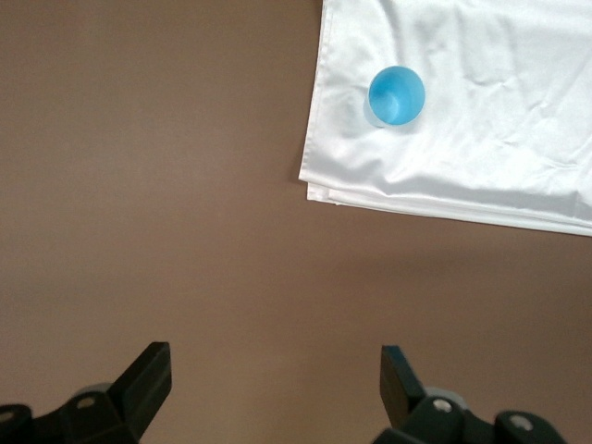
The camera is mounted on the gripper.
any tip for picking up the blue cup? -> Grip it gently by the sides or rim so it doesn't tip or drag the fabric under it.
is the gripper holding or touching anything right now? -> No, the jaws are open and nothing is between them.
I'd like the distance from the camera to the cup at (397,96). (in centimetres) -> Roughly 51.3cm
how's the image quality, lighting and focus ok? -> Evenly lit, slightly soft focus
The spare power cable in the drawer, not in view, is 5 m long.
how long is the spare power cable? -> 5 m
